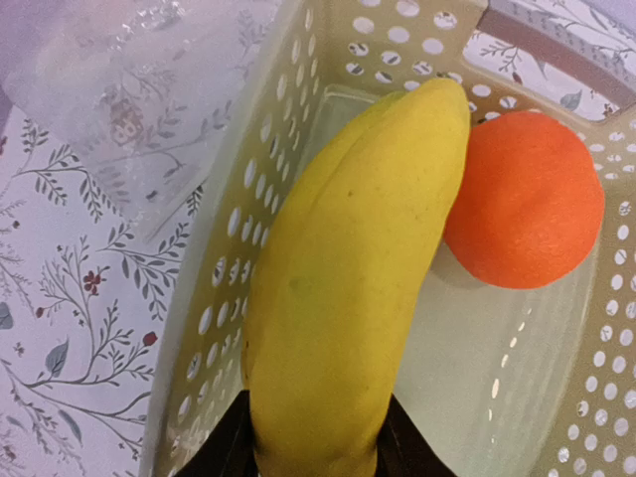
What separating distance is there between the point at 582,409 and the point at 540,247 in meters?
0.127

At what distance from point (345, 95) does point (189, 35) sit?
0.345 ft

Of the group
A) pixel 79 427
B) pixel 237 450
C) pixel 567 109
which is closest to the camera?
pixel 237 450

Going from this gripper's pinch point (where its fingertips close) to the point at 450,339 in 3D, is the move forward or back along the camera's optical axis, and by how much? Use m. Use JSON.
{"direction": "forward", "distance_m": 0.062}

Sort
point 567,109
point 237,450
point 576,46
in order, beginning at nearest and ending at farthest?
point 237,450, point 576,46, point 567,109

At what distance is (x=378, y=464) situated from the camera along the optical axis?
0.239 feet

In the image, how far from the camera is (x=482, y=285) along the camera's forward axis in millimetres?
158

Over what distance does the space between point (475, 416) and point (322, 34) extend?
202mm

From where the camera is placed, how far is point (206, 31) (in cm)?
17.4

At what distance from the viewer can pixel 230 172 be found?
0.270 ft

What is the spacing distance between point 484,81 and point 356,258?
0.372 feet

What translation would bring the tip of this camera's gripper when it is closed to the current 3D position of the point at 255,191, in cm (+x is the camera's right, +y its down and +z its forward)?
(-1.9, -6.5, 1.3)

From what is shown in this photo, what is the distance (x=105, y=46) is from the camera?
6.02 inches

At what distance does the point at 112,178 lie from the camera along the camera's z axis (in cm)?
16.7

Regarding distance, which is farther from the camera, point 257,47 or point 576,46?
point 257,47

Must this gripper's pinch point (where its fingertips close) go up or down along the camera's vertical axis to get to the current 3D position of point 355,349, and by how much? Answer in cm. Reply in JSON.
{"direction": "up", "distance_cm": 2.9}

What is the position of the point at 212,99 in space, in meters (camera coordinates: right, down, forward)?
(-0.056, -0.073, 0.170)

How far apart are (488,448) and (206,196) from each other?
195 mm

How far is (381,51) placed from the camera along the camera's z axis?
0.131m

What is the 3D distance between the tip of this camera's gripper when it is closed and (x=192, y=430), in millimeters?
50

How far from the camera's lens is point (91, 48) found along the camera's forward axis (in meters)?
0.146

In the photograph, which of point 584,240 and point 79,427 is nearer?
point 584,240

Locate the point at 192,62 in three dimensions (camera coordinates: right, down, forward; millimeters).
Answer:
(-72, -100, 172)

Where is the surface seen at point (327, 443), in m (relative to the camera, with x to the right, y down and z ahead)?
(0.003, 0.045, 0.064)

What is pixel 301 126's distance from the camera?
0.470ft

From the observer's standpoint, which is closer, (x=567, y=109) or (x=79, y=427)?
(x=567, y=109)

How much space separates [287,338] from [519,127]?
0.104 m
